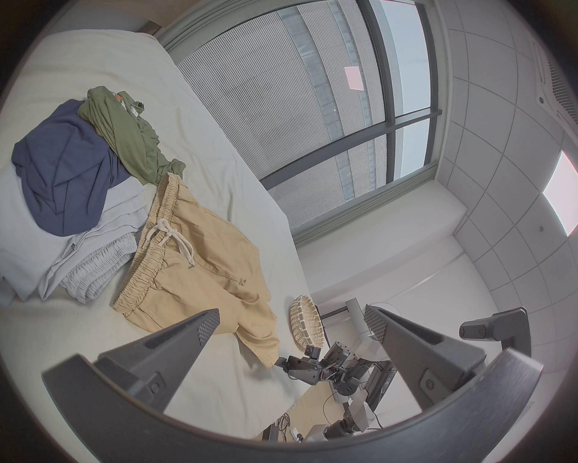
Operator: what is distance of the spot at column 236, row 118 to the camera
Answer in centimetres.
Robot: 112.5 cm from the camera.
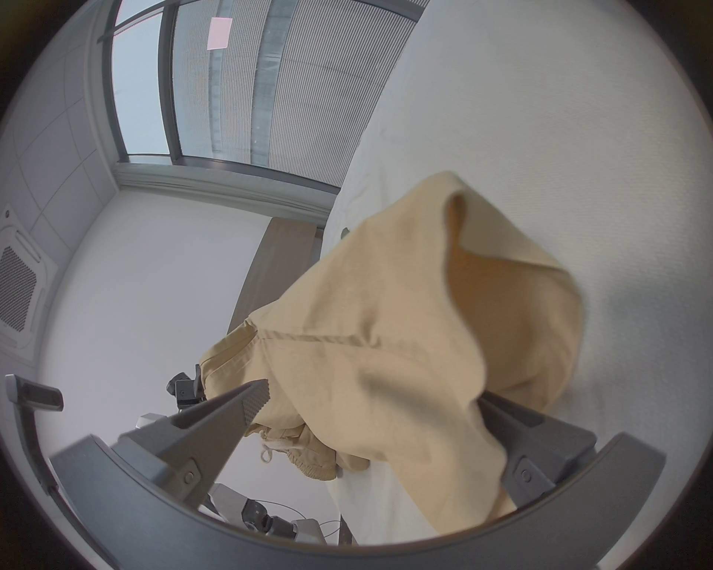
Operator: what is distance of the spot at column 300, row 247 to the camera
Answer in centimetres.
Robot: 141.8 cm from the camera.
